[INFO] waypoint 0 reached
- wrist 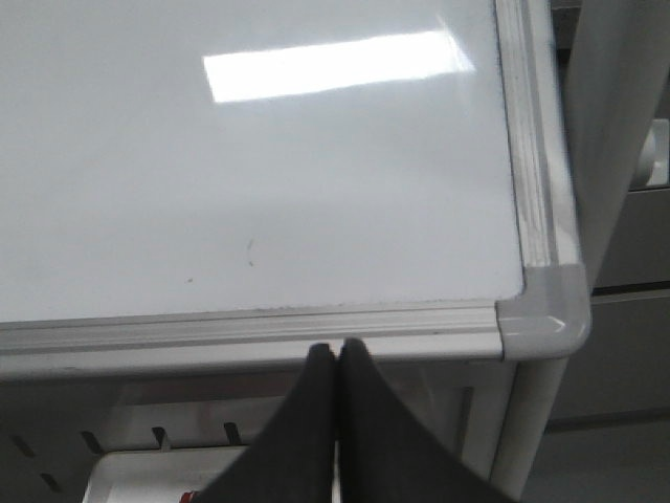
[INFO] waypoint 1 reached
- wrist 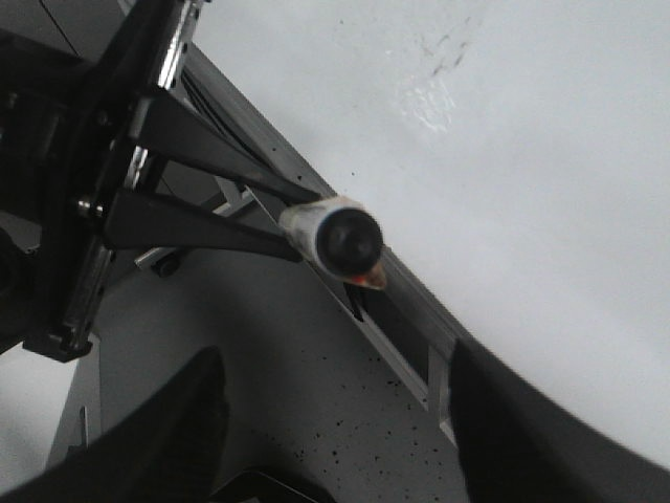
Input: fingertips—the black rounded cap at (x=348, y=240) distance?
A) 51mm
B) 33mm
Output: B)
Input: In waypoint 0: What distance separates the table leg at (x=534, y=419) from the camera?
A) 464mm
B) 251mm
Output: B)
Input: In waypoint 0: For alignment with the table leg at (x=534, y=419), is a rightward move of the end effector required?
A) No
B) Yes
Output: B)
